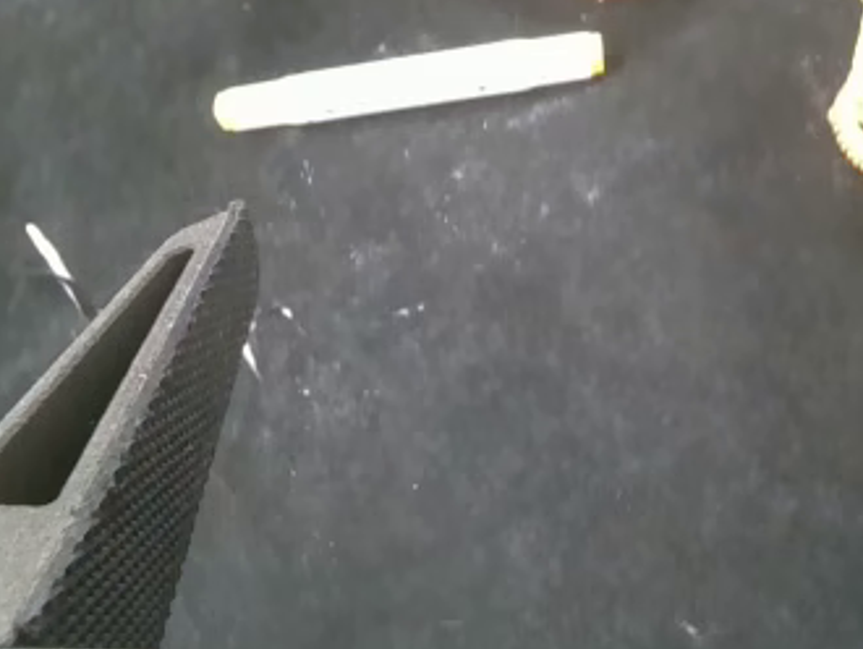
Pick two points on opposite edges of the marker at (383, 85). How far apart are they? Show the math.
Physical size ≈ 15.6 cm
Edge pixels: (212, 111), (605, 53)
Apparent size = √((605 − 212)² + (111 − 53)²) = 397 px
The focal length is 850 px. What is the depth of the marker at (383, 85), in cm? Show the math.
Distance = focal length × physical size / apparent size = 850 × 15.6 / 397 = 33.4 cm
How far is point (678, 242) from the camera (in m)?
0.279
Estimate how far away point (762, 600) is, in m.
0.222
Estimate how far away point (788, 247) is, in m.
0.270
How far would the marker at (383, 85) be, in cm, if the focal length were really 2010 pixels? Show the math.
Distance = focal length × physical size / apparent size = 2010 × 15.6 / 397 = 79.0 cm
